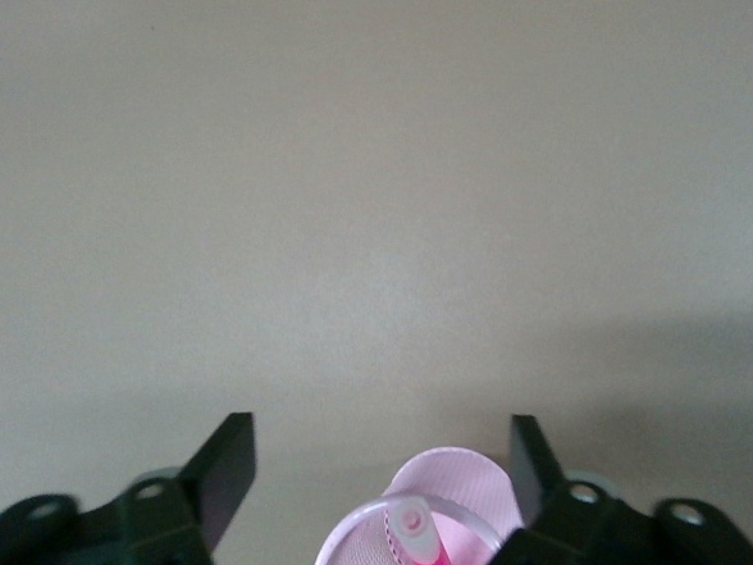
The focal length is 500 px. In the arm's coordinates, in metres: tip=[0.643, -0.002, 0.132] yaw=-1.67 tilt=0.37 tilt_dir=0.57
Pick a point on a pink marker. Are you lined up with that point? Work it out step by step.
Pink marker: at (415, 529)
Where the gripper would land: (451, 412)
Offset right in the picture ≈ 0.001 m
Offset up in the picture ≈ -0.035 m
Picture right, in the arm's axes = (cos(yaw), sin(yaw)) = (cos(-1.67), sin(-1.67)) = (-0.099, -0.995)
Picture up, in the arm's axes = (-sin(yaw), cos(yaw)) = (0.995, -0.099)
Move = offset right * picture right + offset up * picture up = 0.001 * (-0.099, -0.995) + (-0.035) * (0.995, -0.099) = (-0.035, 0.002) m
Goal = tip + move = (0.643, -0.002) + (-0.035, 0.002) = (0.608, 0.000) m
Distance to move = sqrt((-0.035)^2 + 0.002^2) = 0.035 m
Lined up (within 0.02 m)? 0.035 >= 0.02, so no
